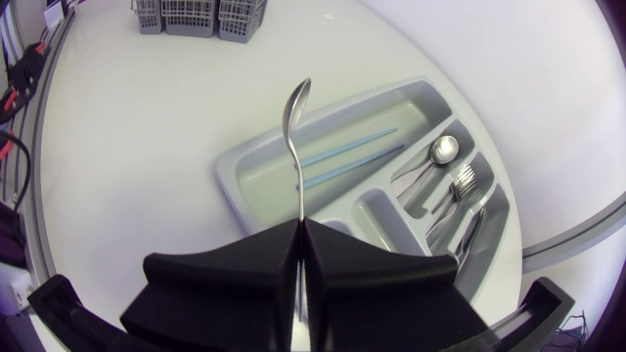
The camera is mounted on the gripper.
Question: Is the grey tray near (264,186) located more distant from the camera compared to the spot at pixel (333,139)?
Answer: nope

Question: Is the spot at pixel (204,219) located more distant from the camera compared to the spot at pixel (405,194)?
Answer: nope

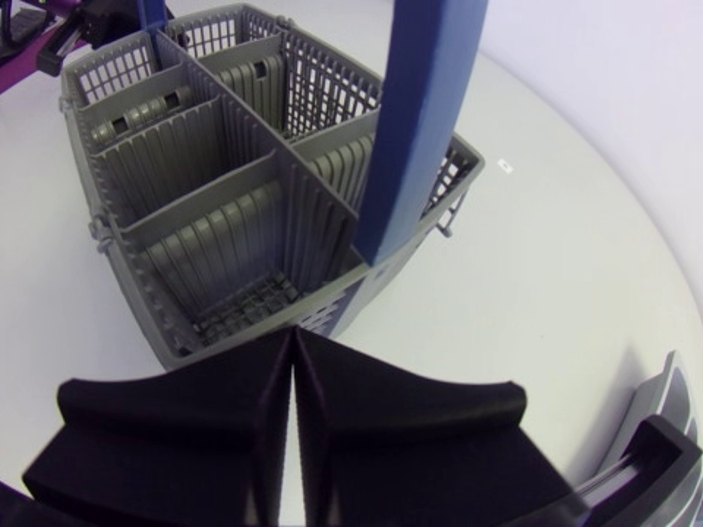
Question: Is the spot at pixel (434,324) located more distant from the camera compared to the spot at pixel (542,47)?
Answer: nope

Question: Is the spot at pixel (574,160) located more distant from the camera compared to the spot at pixel (43,271)?
Answer: yep

